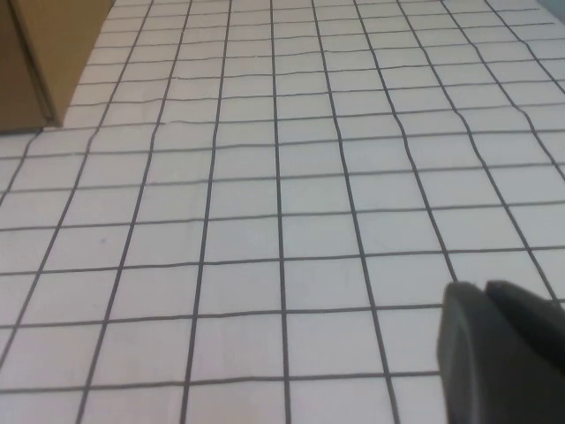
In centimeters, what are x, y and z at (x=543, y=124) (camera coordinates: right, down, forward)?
(20.1, -7.0, 40.5)

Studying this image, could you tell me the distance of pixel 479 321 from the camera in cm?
8.7

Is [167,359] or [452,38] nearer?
[167,359]

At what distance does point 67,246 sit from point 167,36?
31.8 centimetres

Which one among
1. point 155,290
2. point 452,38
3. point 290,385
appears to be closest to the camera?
point 290,385

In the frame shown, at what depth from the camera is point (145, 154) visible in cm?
40.7

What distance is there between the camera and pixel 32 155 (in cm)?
41.4

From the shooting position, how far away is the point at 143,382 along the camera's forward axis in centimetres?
26.0

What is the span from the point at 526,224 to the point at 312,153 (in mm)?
152

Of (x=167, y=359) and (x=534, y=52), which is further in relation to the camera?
(x=534, y=52)

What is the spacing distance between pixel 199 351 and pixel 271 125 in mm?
214

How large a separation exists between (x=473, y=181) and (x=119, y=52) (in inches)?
14.74

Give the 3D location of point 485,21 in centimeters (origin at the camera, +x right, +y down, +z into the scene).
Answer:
(21.5, -20.2, 55.1)

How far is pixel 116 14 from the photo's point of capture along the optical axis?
627 millimetres

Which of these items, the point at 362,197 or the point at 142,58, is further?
the point at 142,58

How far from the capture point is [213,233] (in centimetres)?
33.6

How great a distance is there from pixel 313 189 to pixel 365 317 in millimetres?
112

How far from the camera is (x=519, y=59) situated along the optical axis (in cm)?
48.4

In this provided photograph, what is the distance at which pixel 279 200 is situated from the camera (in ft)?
1.171

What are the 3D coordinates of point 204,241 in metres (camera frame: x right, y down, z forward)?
(-0.044, 0.015, 0.331)

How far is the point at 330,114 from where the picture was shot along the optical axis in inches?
17.14

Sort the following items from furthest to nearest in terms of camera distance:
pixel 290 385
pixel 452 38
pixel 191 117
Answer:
1. pixel 452 38
2. pixel 191 117
3. pixel 290 385

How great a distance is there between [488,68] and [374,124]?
13.8 cm
